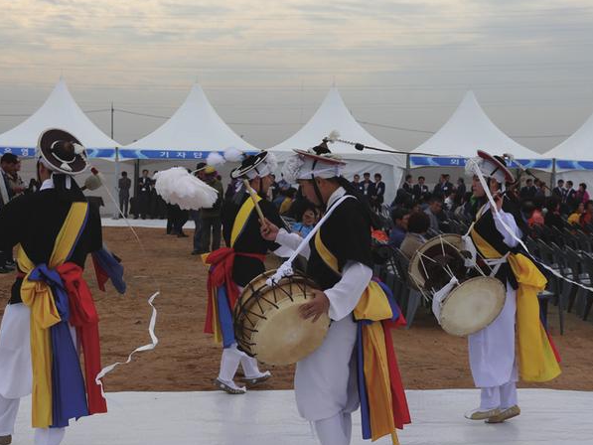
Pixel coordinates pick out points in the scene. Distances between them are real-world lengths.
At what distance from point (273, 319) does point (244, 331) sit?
8.5 inches

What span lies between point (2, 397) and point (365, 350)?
76.2 inches

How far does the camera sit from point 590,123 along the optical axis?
27.6 meters

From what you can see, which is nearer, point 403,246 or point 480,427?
point 480,427

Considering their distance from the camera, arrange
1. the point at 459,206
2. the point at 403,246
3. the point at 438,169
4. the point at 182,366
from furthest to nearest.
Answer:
the point at 438,169 → the point at 459,206 → the point at 403,246 → the point at 182,366

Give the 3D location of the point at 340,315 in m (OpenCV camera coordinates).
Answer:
(0.20, 0.43, 3.94)

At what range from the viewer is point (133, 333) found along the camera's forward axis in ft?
27.0

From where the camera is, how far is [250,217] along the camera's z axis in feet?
19.3

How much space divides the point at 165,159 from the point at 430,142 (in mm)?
8305

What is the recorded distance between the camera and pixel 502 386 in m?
5.26

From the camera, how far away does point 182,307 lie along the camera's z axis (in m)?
9.92

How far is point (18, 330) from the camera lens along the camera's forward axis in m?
4.35

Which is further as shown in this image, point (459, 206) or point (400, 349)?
point (459, 206)

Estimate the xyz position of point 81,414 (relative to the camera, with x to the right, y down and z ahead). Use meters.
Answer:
(-1.07, 0.96, 4.21)

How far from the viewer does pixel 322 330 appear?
155 inches

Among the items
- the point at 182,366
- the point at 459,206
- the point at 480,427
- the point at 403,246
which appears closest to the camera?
the point at 480,427

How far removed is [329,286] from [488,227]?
155 cm

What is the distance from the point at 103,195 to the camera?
2686 centimetres

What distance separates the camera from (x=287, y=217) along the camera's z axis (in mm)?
11550

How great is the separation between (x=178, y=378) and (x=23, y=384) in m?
2.06

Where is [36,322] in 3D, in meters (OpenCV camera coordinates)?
(-1.29, 0.49, 4.17)

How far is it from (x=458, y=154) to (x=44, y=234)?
2246cm
